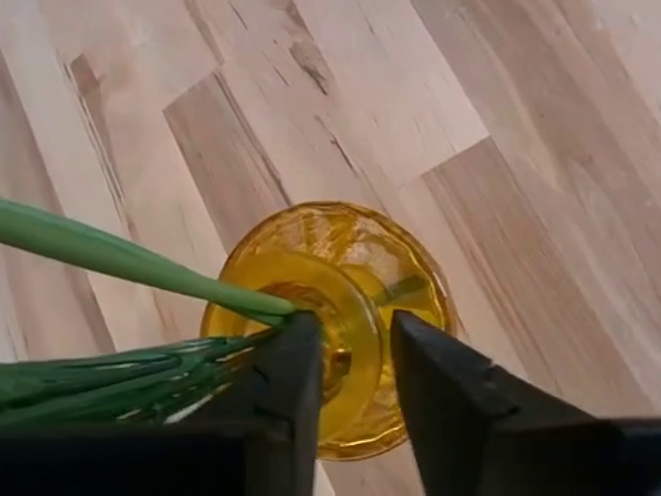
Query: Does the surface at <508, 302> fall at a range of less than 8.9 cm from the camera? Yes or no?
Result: no
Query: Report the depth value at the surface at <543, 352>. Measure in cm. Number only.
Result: 16.6
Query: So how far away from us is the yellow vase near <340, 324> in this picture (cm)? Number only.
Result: 9.6
